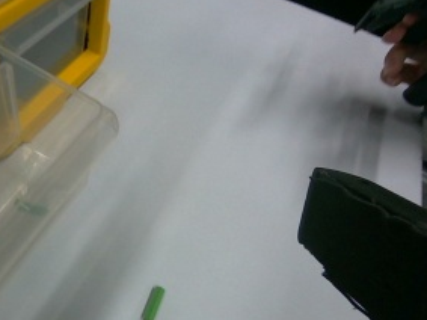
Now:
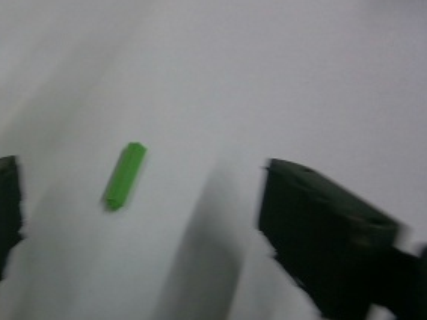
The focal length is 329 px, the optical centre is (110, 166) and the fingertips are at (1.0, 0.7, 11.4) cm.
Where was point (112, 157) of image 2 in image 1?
[146, 292]
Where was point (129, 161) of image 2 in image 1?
[156, 297]
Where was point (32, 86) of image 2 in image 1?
[105, 246]
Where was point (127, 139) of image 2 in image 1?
[154, 282]
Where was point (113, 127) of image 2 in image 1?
[146, 272]
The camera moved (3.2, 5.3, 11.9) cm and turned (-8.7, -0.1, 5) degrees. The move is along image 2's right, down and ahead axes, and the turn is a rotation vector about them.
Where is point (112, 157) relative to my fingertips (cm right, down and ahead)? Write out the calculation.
Same point in image 1: (146, 292)
Lens distortion: small
Corrected for the turn = (146, 292) rotated by (8.7, 0.1, -5) degrees = (153, 234)
Disparity in y = 234 - 157 = 77 px
Pixels from centre = 234 - 166 = 68 px
Depth = (focal length * move down - pixels from centre * move ahead) / disparity = (329 * 5.3 - 68 * 11.9) / 77 = (1743.7 - 809.2) / 77 = 934.5 / 77 = 12.1 cm
Right of the camera = (x - centre x) * depth / focal length = (112 - 110) * 12.1 / 329 = 0.1 cm
Down from the camera = (y - centre y) * depth / focal length = (157 - 166) * 12.1 / 329 = -0.3 cm
Offset = (right, down, depth) - fingertips = (0.1, -0.3, 12.1) - (1.0, 0.7, 11.4) = (-0.9, -1.0, 0.7) cm
If I closed now, would that point be between the fingertips? maybe
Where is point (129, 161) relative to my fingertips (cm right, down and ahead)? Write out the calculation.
Same point in image 1: (156, 297)
Lens distortion: small
Corrected for the turn = (156, 297) rotated by (8.7, 0.1, -5) degrees = (163, 238)
Disparity in y = 238 - 161 = 77 px
Pixels from centre = 238 - 166 = 72 px
Depth = (focal length * move down - pixels from centre * move ahead) / disparity = (329 * 5.3 - 72 * 11.9) / 77 = (1743.7 - 856.8) / 77 = 886.9 / 77 = 11.5 cm
Right of the camera = (x - centre x) * depth / focal length = (129 - 110) * 11.5 / 329 = 0.7 cm
Down from the camera = (y - centre y) * depth / focal length = (161 - 166) * 11.5 / 329 = -0.2 cm
Offset = (right, down, depth) - fingertips = (0.7, -0.2, 11.5) - (1.0, 0.7, 11.4) = (-0.3, -0.9, 0.1) cm
If I closed now, would that point be between the fingertips? yes
